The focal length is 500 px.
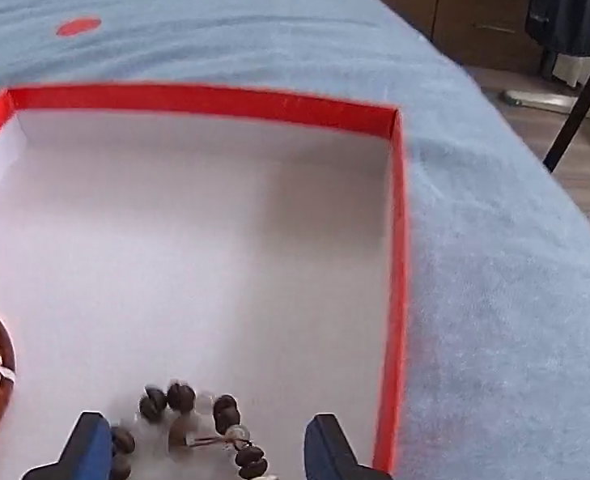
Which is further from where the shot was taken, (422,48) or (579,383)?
(422,48)

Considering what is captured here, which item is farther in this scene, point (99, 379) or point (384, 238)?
point (384, 238)

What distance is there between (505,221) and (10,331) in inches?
9.00

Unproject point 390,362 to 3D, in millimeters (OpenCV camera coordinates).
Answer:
(27, 33, 136)

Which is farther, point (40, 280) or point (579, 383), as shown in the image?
point (40, 280)

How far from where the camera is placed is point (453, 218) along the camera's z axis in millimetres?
228

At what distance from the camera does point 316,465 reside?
0.338 feet

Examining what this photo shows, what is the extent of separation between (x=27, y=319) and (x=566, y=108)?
172.1cm

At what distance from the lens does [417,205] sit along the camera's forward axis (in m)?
0.231

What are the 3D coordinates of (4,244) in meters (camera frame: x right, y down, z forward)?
(-0.132, 0.000, 0.201)

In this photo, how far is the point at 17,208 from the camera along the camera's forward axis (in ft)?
0.717

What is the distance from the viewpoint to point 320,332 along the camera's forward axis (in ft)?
0.575

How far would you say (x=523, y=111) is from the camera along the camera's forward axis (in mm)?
1420

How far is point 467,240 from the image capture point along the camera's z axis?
0.219m

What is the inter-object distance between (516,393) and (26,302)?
192mm

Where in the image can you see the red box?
(395, 264)

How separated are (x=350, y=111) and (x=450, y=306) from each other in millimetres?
93

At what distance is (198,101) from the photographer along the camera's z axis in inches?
8.92
